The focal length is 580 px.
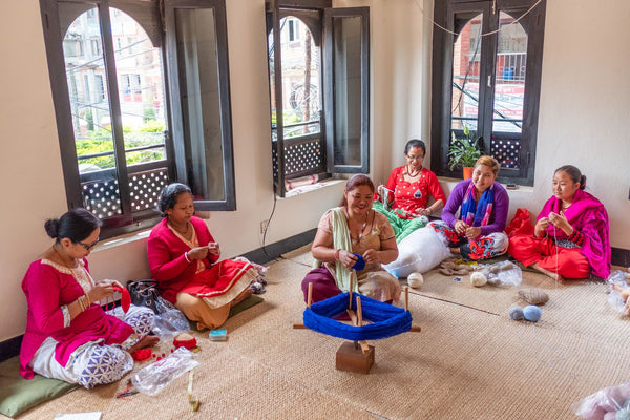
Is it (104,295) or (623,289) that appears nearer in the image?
(104,295)

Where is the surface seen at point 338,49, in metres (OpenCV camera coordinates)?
(0.21, -1.45, 5.24)

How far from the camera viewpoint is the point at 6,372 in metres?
3.16

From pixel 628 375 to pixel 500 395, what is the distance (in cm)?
74

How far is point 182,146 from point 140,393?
75.5 inches

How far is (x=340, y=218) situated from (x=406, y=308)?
744 millimetres

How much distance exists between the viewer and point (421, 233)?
4.69m

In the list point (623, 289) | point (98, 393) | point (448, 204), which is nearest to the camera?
point (98, 393)

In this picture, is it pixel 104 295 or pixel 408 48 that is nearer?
pixel 104 295

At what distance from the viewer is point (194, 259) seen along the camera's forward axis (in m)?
3.75

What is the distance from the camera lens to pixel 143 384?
118 inches

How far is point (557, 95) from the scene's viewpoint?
187 inches

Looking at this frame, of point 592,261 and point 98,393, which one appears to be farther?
point 592,261

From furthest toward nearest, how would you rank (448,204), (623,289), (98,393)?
(448,204)
(623,289)
(98,393)

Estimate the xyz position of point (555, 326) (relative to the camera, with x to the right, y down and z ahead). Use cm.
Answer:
(150, 72, 360)

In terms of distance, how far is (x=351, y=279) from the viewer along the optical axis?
3.02 meters

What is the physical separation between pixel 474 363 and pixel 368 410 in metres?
0.75

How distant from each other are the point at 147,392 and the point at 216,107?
212 centimetres

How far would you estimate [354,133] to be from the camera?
17.8ft

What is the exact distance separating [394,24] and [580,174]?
7.28 ft

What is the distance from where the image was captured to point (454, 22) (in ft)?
17.2

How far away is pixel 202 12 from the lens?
4047mm

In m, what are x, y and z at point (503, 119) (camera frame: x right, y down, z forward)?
(1.67, -0.81, 5.14)
